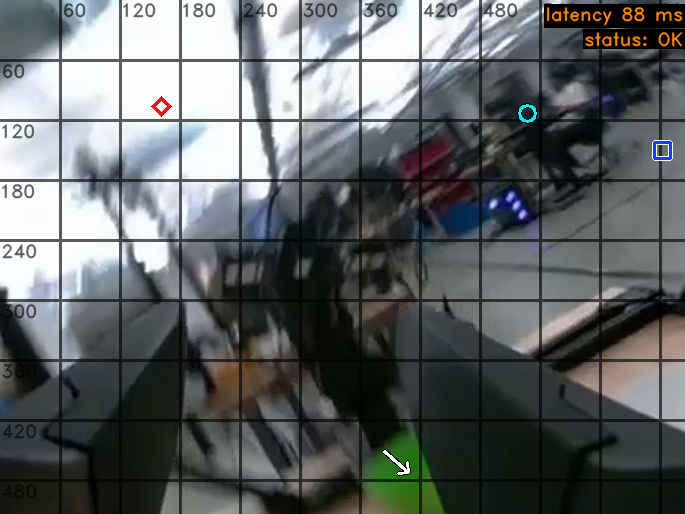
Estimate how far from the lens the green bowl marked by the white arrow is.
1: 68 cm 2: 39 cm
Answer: 1
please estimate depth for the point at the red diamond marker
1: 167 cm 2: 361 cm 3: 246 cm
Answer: 2
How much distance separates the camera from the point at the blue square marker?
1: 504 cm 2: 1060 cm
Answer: 1
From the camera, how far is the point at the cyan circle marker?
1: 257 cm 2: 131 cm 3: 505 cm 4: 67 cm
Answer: 3
